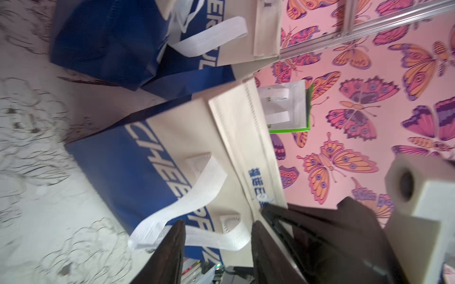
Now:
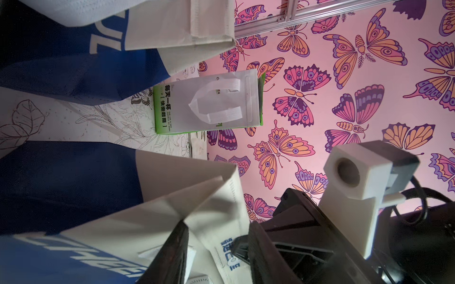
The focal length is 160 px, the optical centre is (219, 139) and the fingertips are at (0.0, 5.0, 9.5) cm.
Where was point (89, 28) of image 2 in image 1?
[198, 56]
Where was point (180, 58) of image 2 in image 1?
[244, 69]
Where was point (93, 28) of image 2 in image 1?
[200, 56]
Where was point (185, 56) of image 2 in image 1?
[248, 68]
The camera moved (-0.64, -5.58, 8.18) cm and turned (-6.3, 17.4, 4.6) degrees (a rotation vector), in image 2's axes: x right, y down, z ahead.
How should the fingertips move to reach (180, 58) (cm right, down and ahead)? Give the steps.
Same point in image 1: (244, 69)
Lens distortion: small, but non-square pixels can throw off triangulation
Depth ≈ 14.9 cm
Right of the camera ≈ -3.7 cm
Down from the camera ≈ -7.1 cm
Offset = (right, down, depth) − fingertips = (-3.7, -7.1, 14.9) − (0.0, 5.0, 9.5) = (-3.7, -12.1, 5.4) cm
Would closing now pinch that exact spot? no
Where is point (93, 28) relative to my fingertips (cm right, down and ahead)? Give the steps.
Same point in image 1: (200, 56)
Lens distortion: small
With the camera's turn undone = (200, 56) rotated by (6.3, -17.4, -4.6) degrees = (135, 26)
Parallax in x = 135 − 93 = 42 px
Pixels from centre = 135 − 219 = -84 px
Depth = (focal length × move right − pixels from centre × move ahead) / parallax = (160 × (-0.64) − (-84) × 8.18) / 42 = (-102.4 − (-687.12)) / 42 = 584.72 / 42 = 13.9 cm
Right of the camera ≈ -11.0 cm
Down from the camera ≈ -9.1 cm
Offset = (right, down, depth) − fingertips = (-11.0, -9.1, 13.9) − (0.0, 5.0, 9.5) = (-11.0, -14.1, 4.4) cm
Would closing now pinch that exact spot? no
